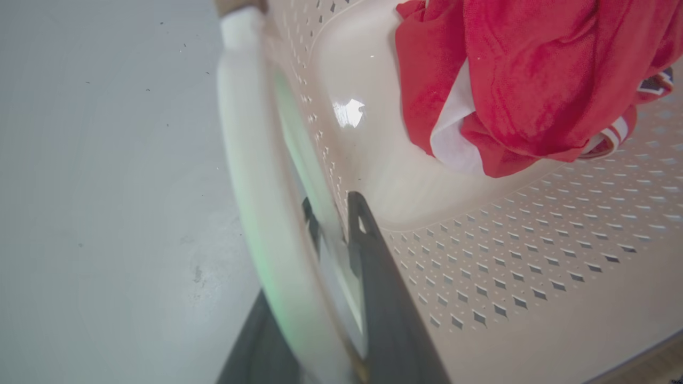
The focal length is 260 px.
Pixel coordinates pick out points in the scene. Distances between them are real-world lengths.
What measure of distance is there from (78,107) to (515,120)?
14.24 inches

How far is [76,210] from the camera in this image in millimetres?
254

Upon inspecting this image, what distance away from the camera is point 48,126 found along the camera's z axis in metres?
0.23

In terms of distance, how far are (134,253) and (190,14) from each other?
0.24 metres

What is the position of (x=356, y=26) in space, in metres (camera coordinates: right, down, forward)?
(0.012, -0.116, 0.193)

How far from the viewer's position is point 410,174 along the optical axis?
22.7cm

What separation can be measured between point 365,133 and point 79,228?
0.30 m

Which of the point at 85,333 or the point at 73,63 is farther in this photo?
the point at 85,333

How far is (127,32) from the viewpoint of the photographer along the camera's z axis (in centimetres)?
21.7

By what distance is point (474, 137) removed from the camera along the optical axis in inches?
7.83

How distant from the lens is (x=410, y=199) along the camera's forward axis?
0.23 meters

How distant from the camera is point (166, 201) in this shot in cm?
25.0

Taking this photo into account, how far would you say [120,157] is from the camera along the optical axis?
245 mm

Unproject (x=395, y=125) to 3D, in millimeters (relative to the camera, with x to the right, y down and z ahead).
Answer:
(45, -48, 216)

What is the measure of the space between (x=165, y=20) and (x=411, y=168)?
0.807ft

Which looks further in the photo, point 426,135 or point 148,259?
point 148,259
